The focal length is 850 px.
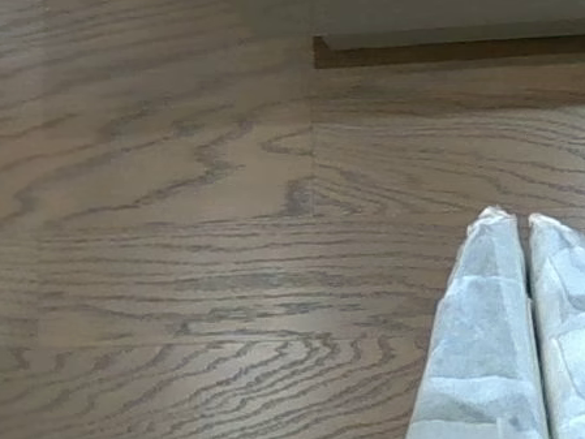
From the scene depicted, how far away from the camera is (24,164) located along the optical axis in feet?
3.395

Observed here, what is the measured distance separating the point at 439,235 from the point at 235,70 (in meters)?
0.298

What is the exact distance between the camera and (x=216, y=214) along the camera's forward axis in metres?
0.960

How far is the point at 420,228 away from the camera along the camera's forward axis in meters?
0.896

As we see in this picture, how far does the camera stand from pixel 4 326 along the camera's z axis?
3.293 ft

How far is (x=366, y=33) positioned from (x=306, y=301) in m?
0.286

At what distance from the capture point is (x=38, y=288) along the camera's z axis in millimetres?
1001

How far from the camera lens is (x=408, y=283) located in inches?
34.95

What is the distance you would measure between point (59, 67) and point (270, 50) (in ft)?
0.815

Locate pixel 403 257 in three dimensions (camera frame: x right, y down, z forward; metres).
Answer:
(0.118, 0.041, 0.894)

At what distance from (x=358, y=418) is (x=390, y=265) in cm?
16.5

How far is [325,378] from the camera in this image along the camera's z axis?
89.2cm

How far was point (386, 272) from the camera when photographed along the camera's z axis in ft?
2.941

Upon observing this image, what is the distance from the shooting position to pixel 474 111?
2.965ft

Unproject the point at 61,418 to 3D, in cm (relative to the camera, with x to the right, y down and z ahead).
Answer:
(-24.6, 21.9, 96.3)

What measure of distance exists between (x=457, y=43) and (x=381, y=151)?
14.2 centimetres

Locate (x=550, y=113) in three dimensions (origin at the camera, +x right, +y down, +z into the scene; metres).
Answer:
(0.273, -0.112, 0.881)

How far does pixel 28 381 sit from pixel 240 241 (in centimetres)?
28.1
